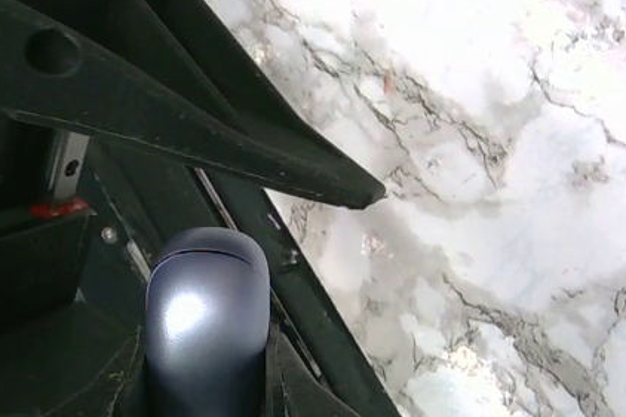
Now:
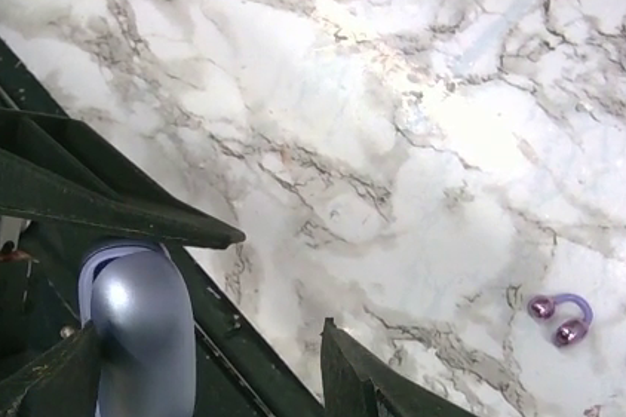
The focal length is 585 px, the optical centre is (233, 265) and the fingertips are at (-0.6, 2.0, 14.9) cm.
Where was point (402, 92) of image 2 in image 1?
[554, 32]
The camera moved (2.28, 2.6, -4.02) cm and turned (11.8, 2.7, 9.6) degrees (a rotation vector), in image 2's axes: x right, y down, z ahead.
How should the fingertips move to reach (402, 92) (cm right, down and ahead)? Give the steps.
In image 1: (554, 32)
Lens distortion: small
With the camera's turn undone = (554, 32) rotated by (-11.8, -2.7, -9.6) degrees = (470, 123)
Shift in x = 470 - 402 = 68 px
Pixels from centre = 470 - 233 = 237 px
Depth = (focal length × move right - pixels from centre × move ahead) / shift = (585 × 2.28 - 237 × (-4.02)) / 68 = (1333.8 - (-952.74)) / 68 = 2286.54 / 68 = 33.6 cm
Right of the camera = (x - centre x) × depth / focal length = (402 - 233) × 33.6 / 585 = 9.7 cm
Down from the camera = (y - centre y) × depth / focal length = (92 - 265) × 33.6 / 585 = -9.9 cm
From the fingertips = (right, down, depth) - fingertips = (9.7, -9.9, 33.6) - (-0.6, 2.0, 14.9) = (10.3, -11.9, 18.7) cm
Between the fingers? no
